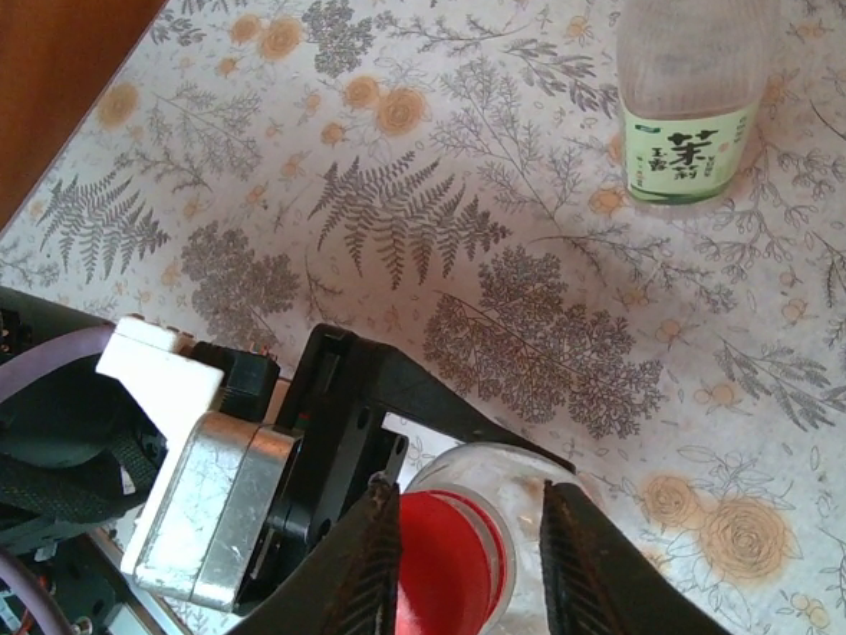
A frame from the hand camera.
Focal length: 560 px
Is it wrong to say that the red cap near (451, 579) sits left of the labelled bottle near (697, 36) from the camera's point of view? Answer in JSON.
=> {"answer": "no"}
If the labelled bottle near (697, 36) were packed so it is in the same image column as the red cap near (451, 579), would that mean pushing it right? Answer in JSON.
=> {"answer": "no"}
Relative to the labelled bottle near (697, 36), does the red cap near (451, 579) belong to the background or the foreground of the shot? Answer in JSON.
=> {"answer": "the foreground"}
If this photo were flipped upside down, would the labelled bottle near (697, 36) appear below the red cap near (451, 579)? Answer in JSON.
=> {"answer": "yes"}
